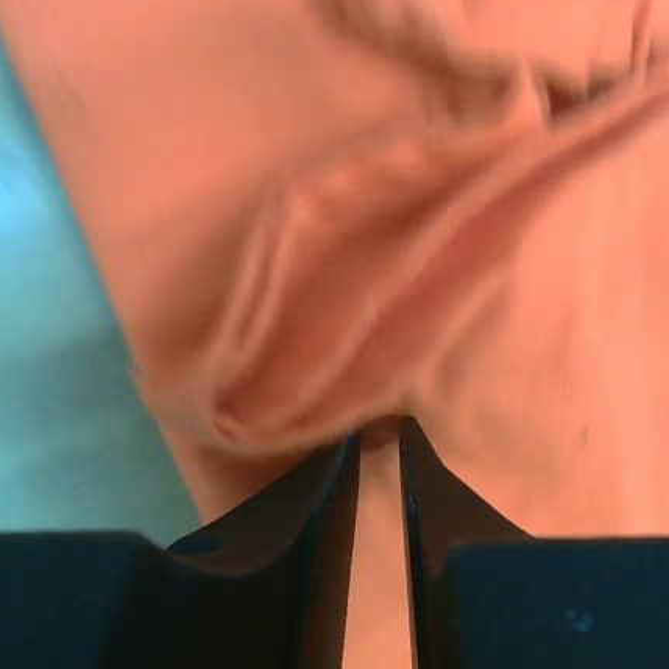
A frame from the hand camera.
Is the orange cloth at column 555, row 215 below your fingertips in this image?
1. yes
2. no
2. no

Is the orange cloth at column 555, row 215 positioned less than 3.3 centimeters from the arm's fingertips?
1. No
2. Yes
1. No

